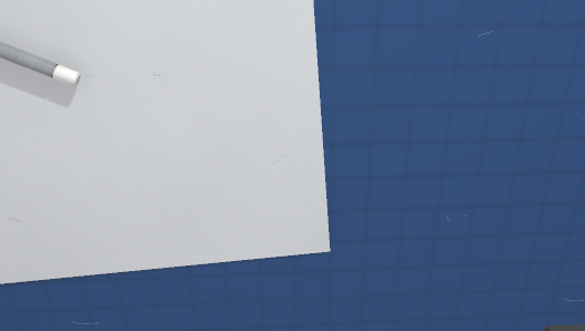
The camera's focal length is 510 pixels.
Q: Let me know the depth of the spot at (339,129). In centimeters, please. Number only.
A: 29.3
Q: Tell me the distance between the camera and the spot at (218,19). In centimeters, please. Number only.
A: 26.2
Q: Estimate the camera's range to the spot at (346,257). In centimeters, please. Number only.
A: 33.3
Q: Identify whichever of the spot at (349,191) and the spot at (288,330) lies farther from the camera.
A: spot at (288,330)
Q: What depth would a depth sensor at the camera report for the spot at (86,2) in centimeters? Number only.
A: 25.7
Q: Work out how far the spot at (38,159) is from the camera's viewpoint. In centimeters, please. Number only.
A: 29.4
